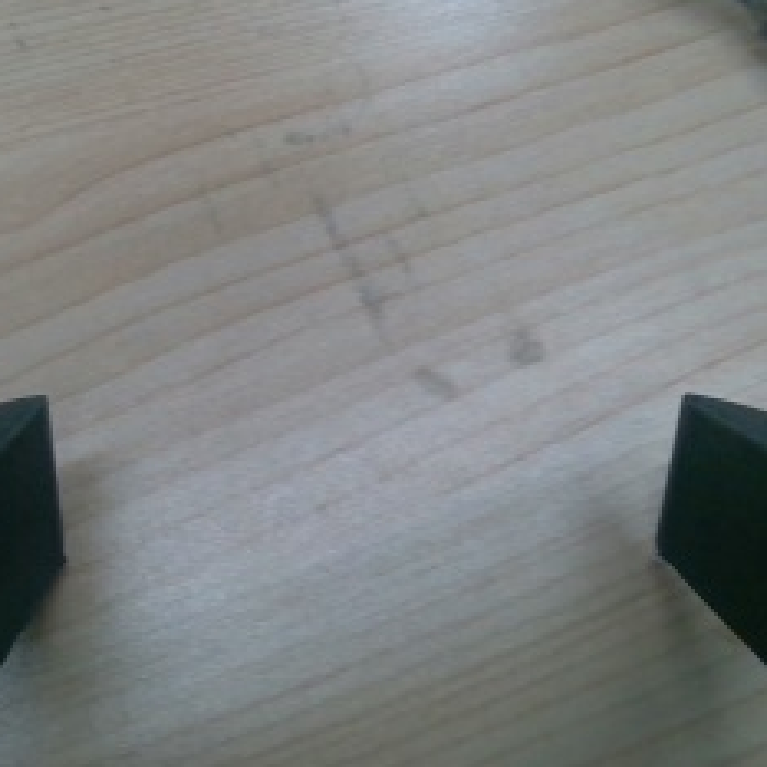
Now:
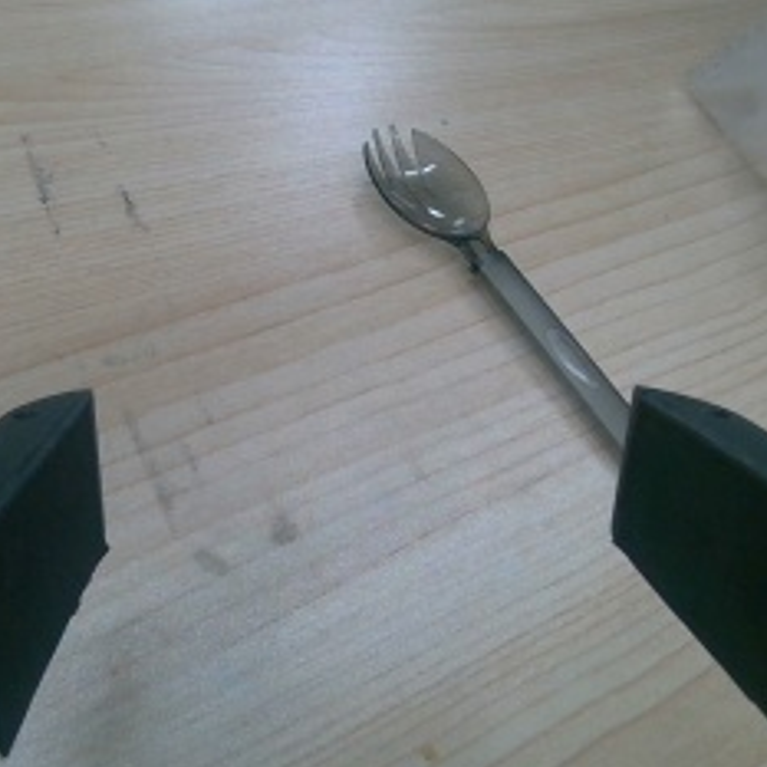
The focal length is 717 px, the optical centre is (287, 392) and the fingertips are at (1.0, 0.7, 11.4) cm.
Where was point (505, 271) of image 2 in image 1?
out of view
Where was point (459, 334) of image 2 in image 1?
[744, 116]
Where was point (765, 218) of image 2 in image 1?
out of view
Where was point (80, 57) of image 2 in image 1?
out of view
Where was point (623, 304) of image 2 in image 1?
out of view
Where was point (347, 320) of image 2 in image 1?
[592, 97]
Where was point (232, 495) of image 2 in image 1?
[456, 303]
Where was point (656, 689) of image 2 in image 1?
out of view
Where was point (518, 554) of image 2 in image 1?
out of view
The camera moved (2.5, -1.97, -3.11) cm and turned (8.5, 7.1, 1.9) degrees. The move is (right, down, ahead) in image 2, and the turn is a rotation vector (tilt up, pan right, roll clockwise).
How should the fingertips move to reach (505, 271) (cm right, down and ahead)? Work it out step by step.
Match in image 1: out of view, so can't triangulate
Depth by eye ≈ 19.6 cm
Right of the camera = (x - centre x) × depth / focal length = (505 - 287) × 19.6 / 717 = 6.0 cm
Down from the camera = (y - centre y) × depth / focal length = (271 - 392) × 19.6 / 717 = -3.3 cm
Offset = (right, down, depth) - fingertips = (6.0, -3.3, 19.6) - (1.0, 0.7, 11.4) = (5.0, -4.0, 8.2) cm
Between the fingers? no
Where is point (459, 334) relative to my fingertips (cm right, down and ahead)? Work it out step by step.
Match in image 1: (744, 116)
Lens distortion: small
Without the rotation = (744, 116) rotated by (-8.5, -7.1, -1.9) degrees = (605, 234)
Parallax in x = 605 - 459 = 146 px
Pixels from centre = 605 - 287 = 318 px
Depth = (focal length × move right - pixels from centre × move ahead) / parallax = (717 × 2.5 - 318 × (-3.11)) / 146 = (1792.5 - (-988.98)) / 146 = 2781.48 / 146 = 19.1 cm
Right of the camera = (x - centre x) × depth / focal length = (459 - 287) × 19.1 / 717 = 4.6 cm
Down from the camera = (y - centre y) × depth / focal length = (334 - 392) × 19.1 / 717 = -1.5 cm
Offset = (right, down, depth) - fingertips = (4.6, -1.5, 19.1) - (1.0, 0.7, 11.4) = (3.6, -2.2, 7.7) cm
Between the fingers? no
